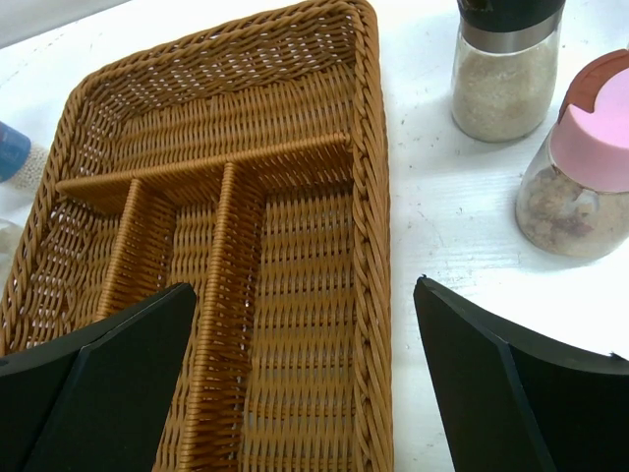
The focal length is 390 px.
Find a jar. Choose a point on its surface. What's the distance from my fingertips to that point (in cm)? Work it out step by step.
Where the fingertips would meet: pixel (303, 289), depth ≈ 14.9 cm
Jar: pixel (507, 41), depth ≈ 19.1 cm
Forward = object depth − fingertip depth = 19.1 − 14.9 = 4.2 cm
Right of the fingertips ≈ 10.1 cm
Down from the fingertips ≈ -11.8 cm
Distance = √(forward² + right² + down²) = √(4.2² + 10.1² + (-11.8)²) = 16.1 cm
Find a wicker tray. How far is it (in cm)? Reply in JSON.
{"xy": [217, 162], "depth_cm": 26.4}
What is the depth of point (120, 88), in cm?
36.4
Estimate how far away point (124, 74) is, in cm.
34.8
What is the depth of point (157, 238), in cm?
30.8
